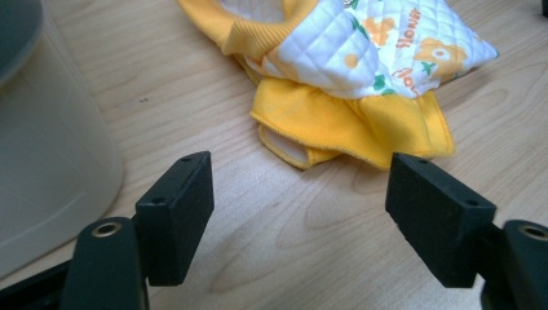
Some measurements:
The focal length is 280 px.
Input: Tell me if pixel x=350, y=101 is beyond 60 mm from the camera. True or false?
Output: true
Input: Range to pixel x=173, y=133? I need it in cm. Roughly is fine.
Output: 15 cm
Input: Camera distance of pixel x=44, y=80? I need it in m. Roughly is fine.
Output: 0.08 m
